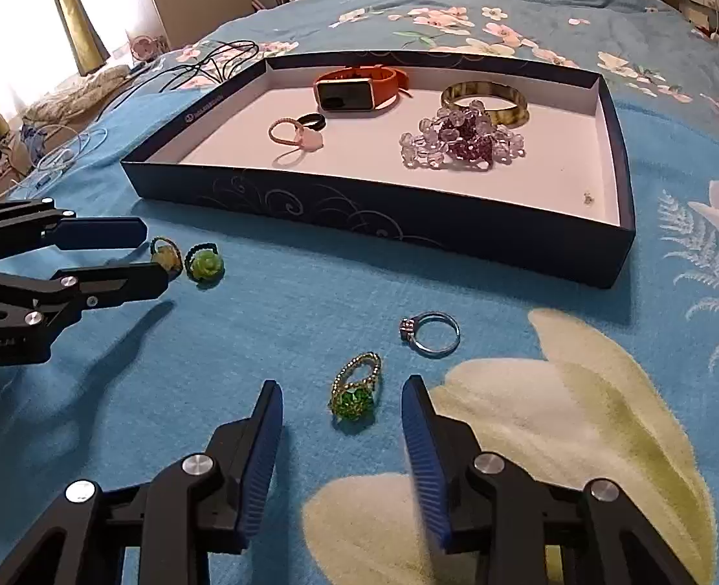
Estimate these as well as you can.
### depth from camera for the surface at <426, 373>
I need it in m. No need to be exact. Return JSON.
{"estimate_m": 0.13}

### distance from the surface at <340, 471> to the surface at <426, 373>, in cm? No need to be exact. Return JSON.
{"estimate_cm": 4}

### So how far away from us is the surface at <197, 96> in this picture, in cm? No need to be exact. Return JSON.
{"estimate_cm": 38}

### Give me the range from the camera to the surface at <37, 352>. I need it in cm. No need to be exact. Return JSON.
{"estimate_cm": 11}

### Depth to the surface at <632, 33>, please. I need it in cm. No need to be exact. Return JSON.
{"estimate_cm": 68}

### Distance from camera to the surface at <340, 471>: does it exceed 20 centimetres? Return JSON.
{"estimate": false}

